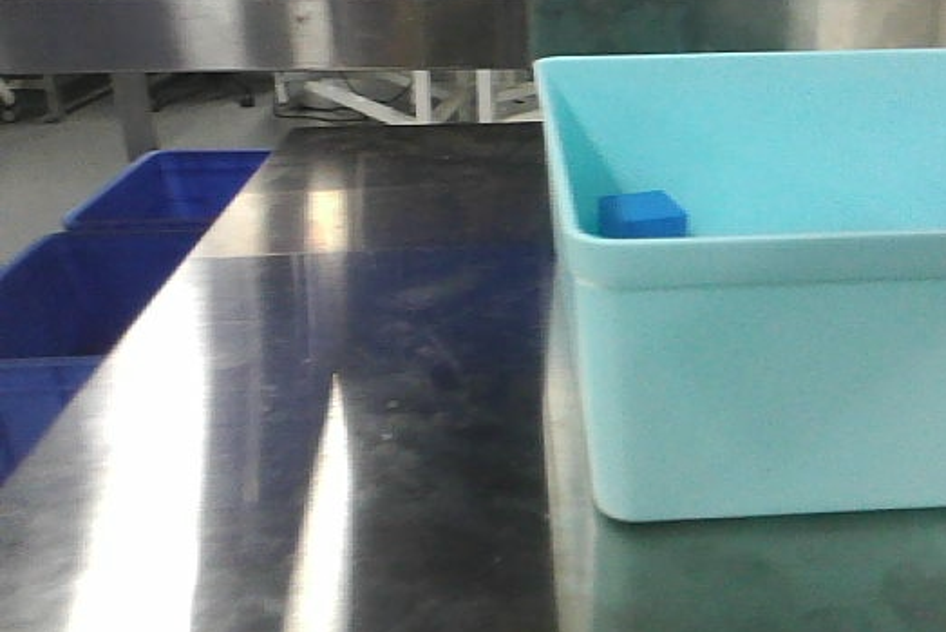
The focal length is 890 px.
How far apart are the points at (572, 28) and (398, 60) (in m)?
0.134
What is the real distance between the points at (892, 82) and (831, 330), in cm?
25.9
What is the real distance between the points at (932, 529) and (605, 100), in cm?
25.9
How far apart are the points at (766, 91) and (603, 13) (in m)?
0.246
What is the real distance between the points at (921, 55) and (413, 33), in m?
0.369
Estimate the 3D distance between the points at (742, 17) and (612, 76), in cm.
26.6
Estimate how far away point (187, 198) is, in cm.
146.3
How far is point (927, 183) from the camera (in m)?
0.485
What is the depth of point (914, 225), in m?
0.491
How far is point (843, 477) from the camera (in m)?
0.273
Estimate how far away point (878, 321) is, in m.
0.251
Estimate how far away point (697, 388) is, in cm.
25.3
